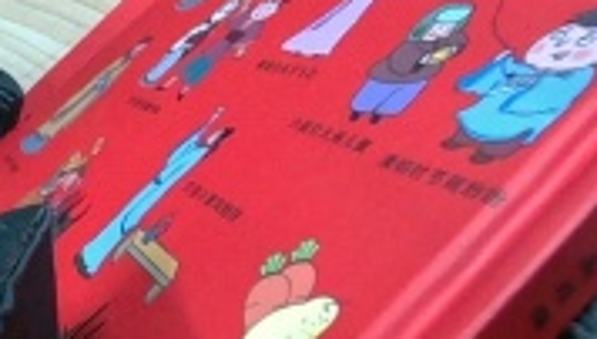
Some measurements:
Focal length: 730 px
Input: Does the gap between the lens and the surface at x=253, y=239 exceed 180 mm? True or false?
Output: False.
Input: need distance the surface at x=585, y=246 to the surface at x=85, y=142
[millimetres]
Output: 126 mm.
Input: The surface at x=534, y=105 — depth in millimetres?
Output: 80 mm.
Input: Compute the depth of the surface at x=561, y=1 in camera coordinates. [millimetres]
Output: 93 mm.
